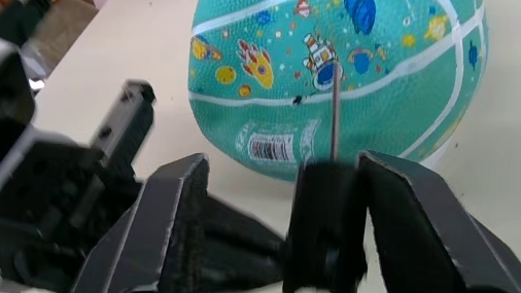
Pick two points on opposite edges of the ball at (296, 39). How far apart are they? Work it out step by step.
Real span ~ 16.7 cm
Endpoints: (190, 39), (487, 39)
Span in the image = 487 - 190 = 297 px
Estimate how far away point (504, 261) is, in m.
0.060
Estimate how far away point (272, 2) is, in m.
0.241
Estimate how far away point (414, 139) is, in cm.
18.4
